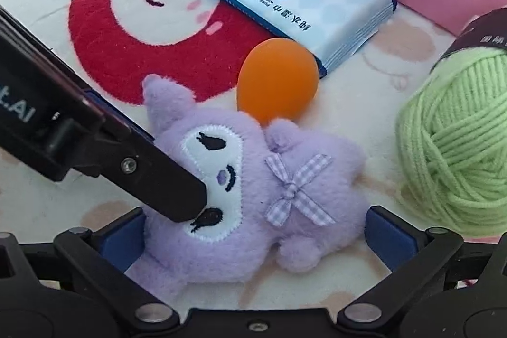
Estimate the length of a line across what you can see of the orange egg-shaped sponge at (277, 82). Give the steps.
Actual size ≈ 4.0 cm
Edge pixels: (243, 62), (311, 102)
Size in the image = sqrt((311 - 243)^2 + (102 - 62)^2) = 79 px
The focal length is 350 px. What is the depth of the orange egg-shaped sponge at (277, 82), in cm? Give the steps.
Distance from the camera = focal length * actual size / size in the image = 350 * 4.0 / 79 = 17.7 cm
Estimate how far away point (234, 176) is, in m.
0.13
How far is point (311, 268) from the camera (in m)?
0.13
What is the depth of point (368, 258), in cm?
14.2
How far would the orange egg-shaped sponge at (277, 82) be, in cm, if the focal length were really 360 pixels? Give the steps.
Distance from the camera = focal length * actual size / size in the image = 360 * 4.0 / 79 = 18.2 cm
